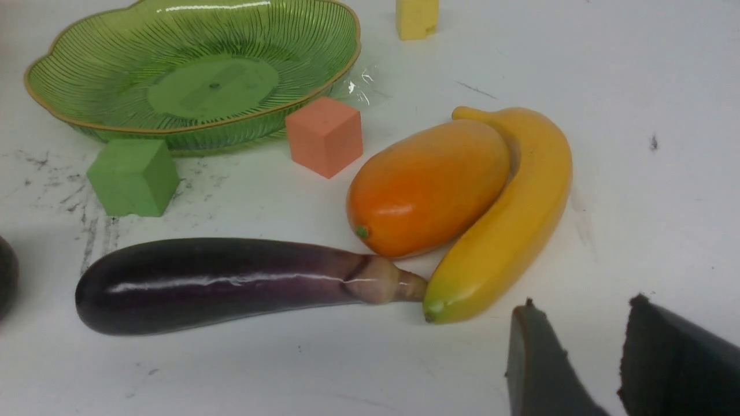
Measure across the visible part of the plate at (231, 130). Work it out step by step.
True size ≈ 22.6 cm
Edges: (24, 78), (342, 78)
Size in pixels = 342 - 24 = 318 px
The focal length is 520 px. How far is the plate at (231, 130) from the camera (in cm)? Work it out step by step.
Distance from the camera = focal length × true size / size in pixels = 520 × 22.6 / 318 = 37.0 cm
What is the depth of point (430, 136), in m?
0.301
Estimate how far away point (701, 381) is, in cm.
8.3
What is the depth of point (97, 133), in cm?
33.4
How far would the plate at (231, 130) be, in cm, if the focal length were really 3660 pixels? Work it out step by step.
Distance from the camera = focal length × true size / size in pixels = 3660 × 22.6 / 318 = 260.1 cm
